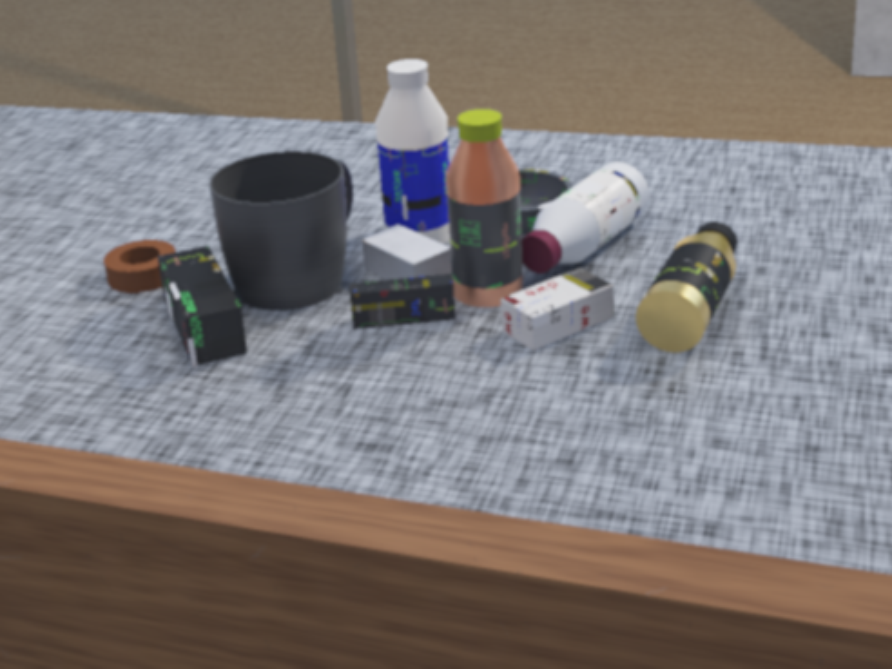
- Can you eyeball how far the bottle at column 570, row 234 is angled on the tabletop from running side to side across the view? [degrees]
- 55 deg
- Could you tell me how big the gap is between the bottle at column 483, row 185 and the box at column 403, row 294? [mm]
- 11 mm
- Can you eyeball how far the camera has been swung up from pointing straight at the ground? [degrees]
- 60 deg
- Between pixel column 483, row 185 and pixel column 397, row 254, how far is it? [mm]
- 103 mm
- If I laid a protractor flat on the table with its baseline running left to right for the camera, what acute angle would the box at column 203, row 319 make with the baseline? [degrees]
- 69 deg
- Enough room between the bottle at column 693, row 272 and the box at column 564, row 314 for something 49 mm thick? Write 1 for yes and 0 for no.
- 0
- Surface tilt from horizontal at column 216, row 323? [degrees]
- 90 deg
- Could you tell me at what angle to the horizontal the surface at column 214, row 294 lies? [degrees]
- 0 deg
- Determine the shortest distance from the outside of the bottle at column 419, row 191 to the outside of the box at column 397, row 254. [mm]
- 9 mm
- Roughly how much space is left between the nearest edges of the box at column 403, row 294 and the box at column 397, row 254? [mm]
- 29 mm
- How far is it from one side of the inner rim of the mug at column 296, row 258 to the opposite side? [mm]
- 96 mm
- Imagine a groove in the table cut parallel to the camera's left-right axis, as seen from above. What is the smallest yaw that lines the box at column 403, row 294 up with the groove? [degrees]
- 6 deg
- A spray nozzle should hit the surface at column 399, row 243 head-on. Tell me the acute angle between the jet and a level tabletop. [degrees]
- 89 deg
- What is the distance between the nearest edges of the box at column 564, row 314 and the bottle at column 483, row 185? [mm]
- 30 mm
